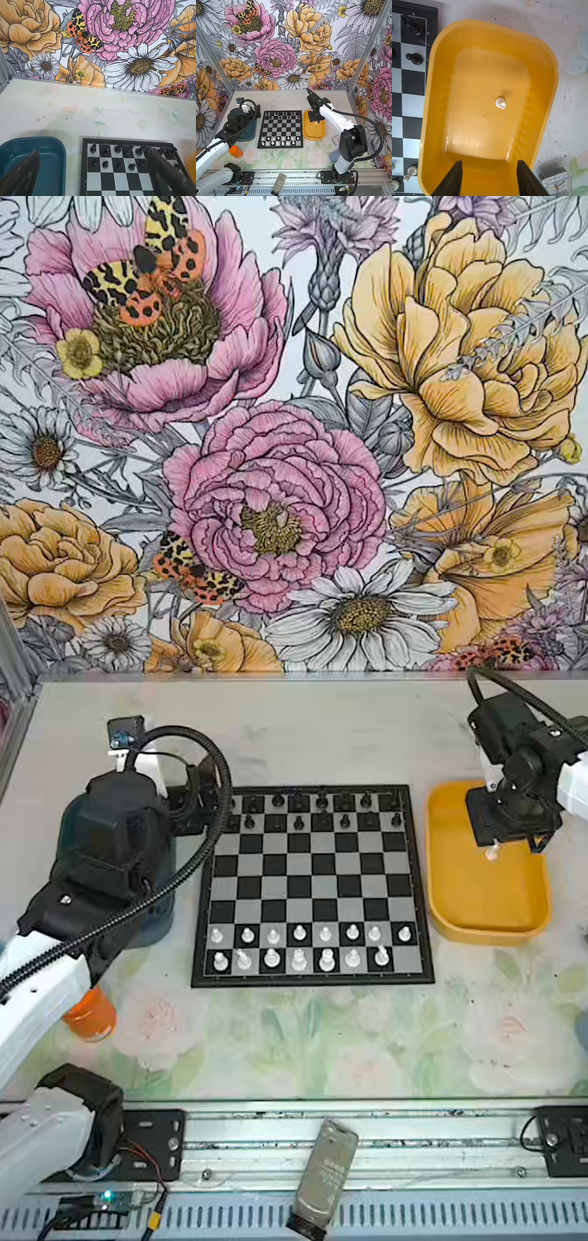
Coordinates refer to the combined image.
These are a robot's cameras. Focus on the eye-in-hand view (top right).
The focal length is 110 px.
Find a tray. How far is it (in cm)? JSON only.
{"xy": [444, 95], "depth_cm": 17.8}
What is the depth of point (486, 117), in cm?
20.9
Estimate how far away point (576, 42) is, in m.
0.20
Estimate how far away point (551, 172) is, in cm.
22.7
